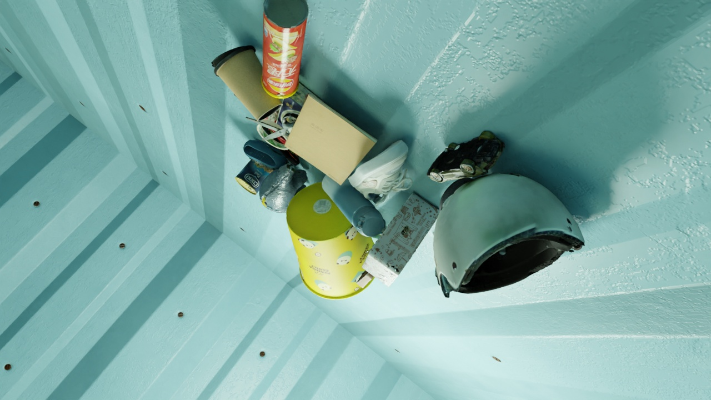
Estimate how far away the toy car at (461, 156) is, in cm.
80.4
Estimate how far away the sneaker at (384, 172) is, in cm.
99.7
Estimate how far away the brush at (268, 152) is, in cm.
136.4
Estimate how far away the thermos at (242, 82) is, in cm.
99.5
